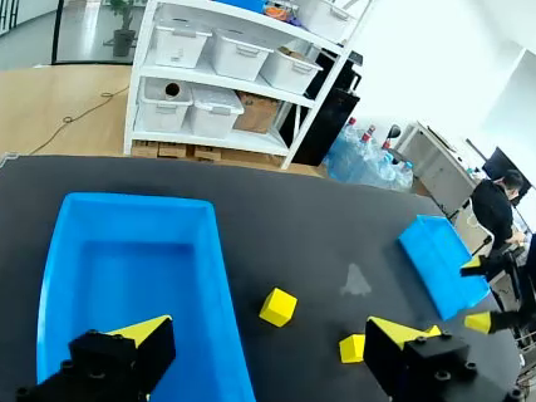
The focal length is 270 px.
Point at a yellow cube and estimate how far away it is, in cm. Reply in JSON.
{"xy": [276, 312], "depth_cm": 28.4}
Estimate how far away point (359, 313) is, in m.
0.36
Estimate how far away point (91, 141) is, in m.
1.34
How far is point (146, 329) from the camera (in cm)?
9.2
